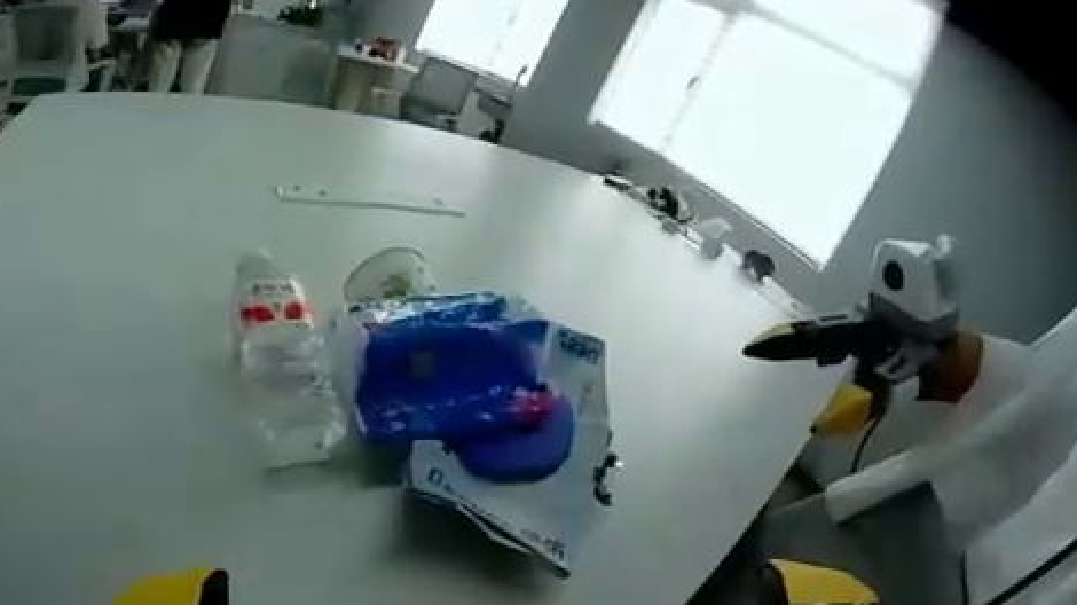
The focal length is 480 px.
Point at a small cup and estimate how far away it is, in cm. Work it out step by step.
Position in the image: (395, 273)
Edge pixels: (347, 280), (426, 268)
Span in the image = √((426 − 347)² + (280 − 268)²) = 80 px
Actual span ≈ 6.3 cm
Depth = focal length × actual span ÷ span in the image = 480 × 6.3 ÷ 80 = 37.8 cm
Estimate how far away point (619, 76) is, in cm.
263.6
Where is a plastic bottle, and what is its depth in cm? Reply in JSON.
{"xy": [299, 413], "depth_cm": 26.4}
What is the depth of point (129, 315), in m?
0.280
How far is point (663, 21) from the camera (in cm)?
233.4
